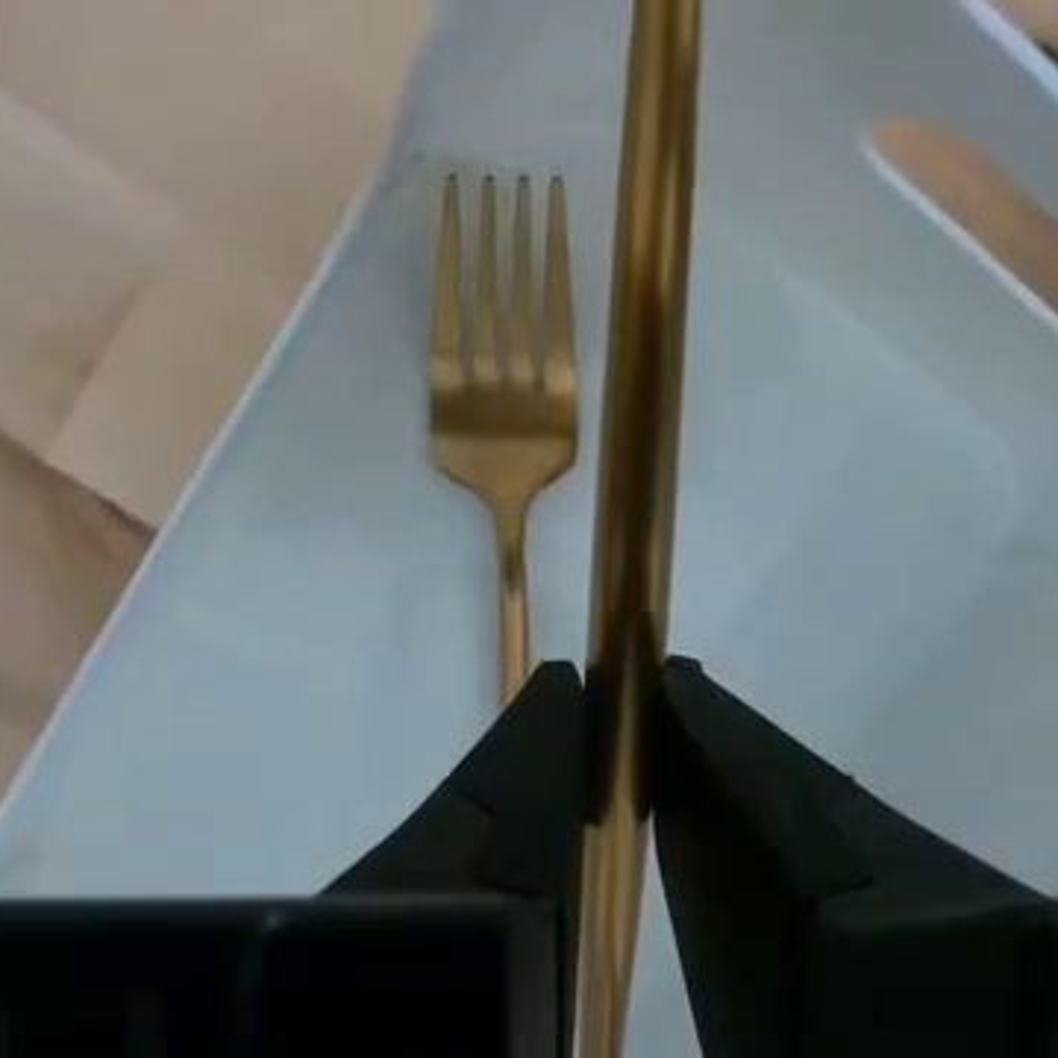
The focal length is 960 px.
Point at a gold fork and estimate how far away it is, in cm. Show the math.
Position in the image: (501, 383)
Endpoints: (430, 439), (574, 439)
Apparent span = 574 − 430 = 144 px
True span ≈ 2.3 cm
Depth = focal length × true span / apparent span = 960 × 2.3 / 144 = 15.3 cm
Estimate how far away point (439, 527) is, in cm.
16.4
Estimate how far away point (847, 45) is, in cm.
14.7
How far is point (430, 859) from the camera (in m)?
0.062
